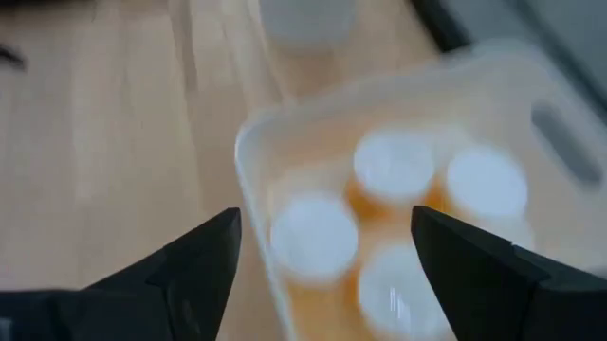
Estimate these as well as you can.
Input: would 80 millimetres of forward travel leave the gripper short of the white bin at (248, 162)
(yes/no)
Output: Yes
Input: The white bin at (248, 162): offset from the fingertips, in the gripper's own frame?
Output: Left by 5 centimetres / down by 2 centimetres / forward by 13 centimetres
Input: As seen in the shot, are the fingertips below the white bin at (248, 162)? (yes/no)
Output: Yes
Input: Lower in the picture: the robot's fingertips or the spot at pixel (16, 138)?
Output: The robot's fingertips
